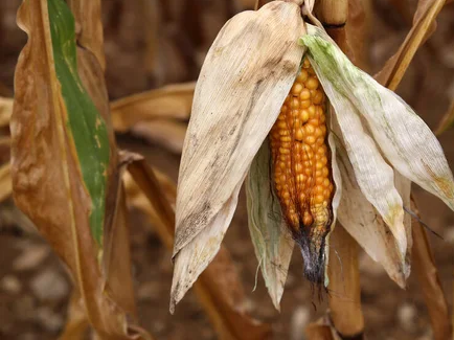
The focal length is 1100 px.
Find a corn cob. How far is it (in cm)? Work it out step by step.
Location: (303, 167)
Endpoints: (303, 61), (312, 280)
Span in the image = √((312 - 303)² + (280 - 61)²) = 219 px
Actual span ≈ 14.5 cm
Distance = focal length × actual span / span in the image = 1100 × 14.5 / 219 = 72.8 cm
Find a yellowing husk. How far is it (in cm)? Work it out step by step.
Location: (229, 127)
Endpoints: (171, 307), (275, 1)
Span in the image = √((275 - 171)² + (307 - 1)²) = 323 px
Actual span ≈ 20.9 cm
Distance = focal length × actual span / span in the image = 1100 × 20.9 / 323 = 71.2 cm
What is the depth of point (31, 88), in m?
0.838
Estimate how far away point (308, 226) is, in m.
0.738
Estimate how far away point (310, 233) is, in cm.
74.0
